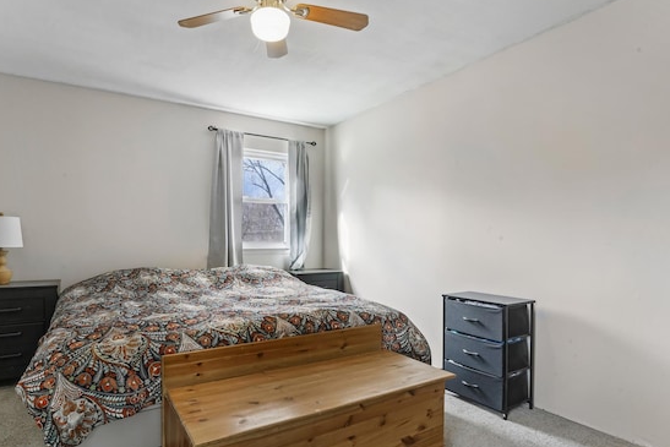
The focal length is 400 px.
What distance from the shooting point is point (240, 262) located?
4043mm

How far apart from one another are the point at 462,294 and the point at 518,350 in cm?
51

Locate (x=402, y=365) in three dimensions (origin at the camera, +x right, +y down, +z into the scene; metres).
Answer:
(0.35, 0.74, 2.06)

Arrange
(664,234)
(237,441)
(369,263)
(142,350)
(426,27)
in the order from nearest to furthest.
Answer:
(237,441), (142,350), (664,234), (426,27), (369,263)

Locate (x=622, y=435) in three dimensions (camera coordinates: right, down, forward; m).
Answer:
(1.57, 1.16, 2.22)

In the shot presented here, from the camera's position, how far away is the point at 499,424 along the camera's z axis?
2358mm

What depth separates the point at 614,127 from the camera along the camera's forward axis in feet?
7.64

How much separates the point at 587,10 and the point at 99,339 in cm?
312

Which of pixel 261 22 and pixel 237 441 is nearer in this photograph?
pixel 237 441

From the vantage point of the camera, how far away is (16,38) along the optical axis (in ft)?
8.48

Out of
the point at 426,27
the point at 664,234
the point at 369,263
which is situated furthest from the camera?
the point at 369,263

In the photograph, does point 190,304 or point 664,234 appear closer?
point 664,234

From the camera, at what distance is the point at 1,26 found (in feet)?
7.99

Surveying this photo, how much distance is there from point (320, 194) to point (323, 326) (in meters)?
2.80

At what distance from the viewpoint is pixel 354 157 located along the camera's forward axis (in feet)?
14.4

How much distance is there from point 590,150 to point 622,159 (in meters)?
0.18

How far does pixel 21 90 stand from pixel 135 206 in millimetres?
1251

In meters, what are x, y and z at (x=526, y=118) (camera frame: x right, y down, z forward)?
(1.28, -0.70, 2.76)

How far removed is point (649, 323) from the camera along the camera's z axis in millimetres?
2155

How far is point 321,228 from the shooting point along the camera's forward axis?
4.85m

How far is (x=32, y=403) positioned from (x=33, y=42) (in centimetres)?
239

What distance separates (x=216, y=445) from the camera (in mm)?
1286

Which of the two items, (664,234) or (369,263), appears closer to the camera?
(664,234)
